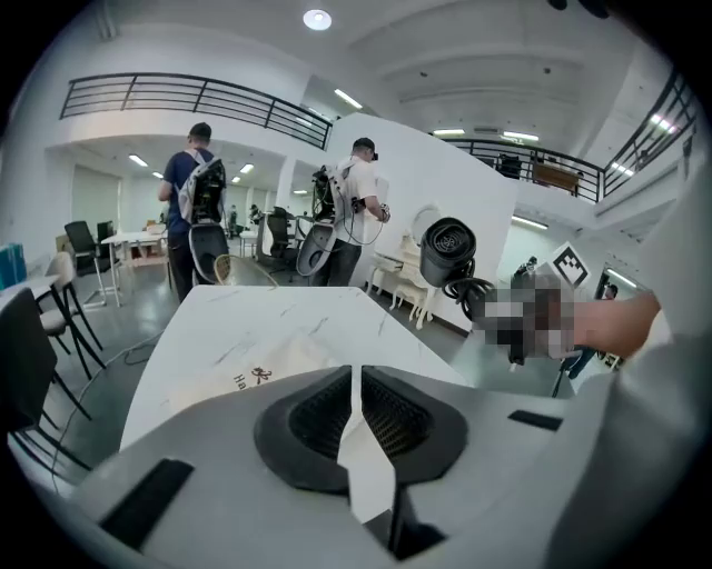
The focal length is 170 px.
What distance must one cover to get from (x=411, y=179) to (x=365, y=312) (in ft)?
8.524

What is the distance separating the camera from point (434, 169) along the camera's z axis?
6.879 ft

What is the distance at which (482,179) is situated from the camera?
1718mm

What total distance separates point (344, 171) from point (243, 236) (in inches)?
130.56

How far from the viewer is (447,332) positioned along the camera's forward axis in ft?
6.926

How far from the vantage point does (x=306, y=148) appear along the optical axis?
329.1 centimetres

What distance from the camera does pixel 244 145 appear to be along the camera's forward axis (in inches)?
96.23

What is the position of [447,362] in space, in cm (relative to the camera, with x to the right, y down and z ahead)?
(92.8, 82.6, 152.9)

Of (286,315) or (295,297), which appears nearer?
(286,315)

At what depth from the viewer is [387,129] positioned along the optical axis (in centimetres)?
243.6

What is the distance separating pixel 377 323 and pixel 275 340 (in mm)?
333

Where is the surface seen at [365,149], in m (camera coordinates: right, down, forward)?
(0.060, -1.113, 1.175)

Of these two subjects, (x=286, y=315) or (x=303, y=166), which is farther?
(x=303, y=166)

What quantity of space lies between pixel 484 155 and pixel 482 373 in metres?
4.464

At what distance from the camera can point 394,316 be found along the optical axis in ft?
7.535

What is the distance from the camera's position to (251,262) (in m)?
3.041

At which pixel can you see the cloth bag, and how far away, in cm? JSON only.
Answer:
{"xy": [273, 373], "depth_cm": 24.9}

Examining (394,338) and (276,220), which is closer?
(394,338)
